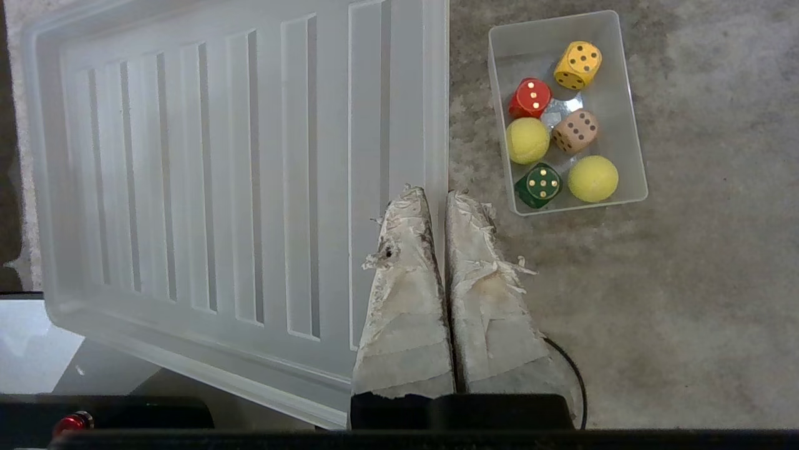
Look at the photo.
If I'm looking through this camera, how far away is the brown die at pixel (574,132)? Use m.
Close to 0.57 metres.
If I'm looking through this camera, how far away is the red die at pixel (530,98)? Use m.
Close to 0.57 metres.
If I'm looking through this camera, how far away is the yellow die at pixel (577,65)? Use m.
Close to 0.57 metres.
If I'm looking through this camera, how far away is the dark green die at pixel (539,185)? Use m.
Close to 0.57 metres.
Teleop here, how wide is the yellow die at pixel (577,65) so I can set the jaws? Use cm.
About 5 centimetres across.
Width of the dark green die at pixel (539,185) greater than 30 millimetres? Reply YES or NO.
YES
